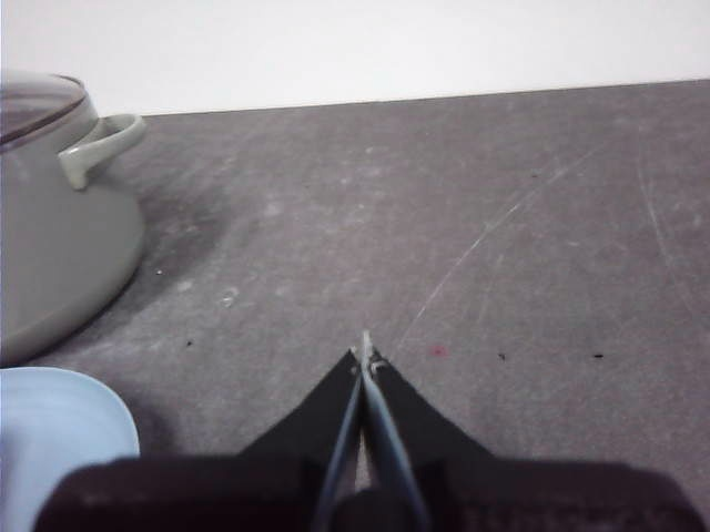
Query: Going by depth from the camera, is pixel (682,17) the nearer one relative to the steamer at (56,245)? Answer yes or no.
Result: no
